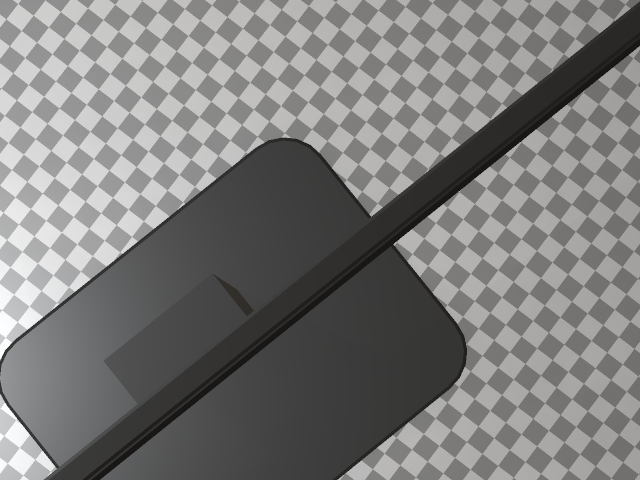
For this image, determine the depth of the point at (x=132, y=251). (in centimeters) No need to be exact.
I'd say 97 centimeters.
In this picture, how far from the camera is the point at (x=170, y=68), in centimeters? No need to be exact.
The camera is 99 centimeters from the point at (x=170, y=68).
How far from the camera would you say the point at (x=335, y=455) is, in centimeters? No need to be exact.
Roughly 97 centimeters.
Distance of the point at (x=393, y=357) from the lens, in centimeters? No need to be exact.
Looks like 97 centimeters.
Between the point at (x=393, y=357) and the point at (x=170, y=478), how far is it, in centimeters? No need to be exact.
I get 14 centimeters.
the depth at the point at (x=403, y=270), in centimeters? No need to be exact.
The depth is 97 centimeters.
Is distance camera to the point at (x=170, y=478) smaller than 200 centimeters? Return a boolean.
True
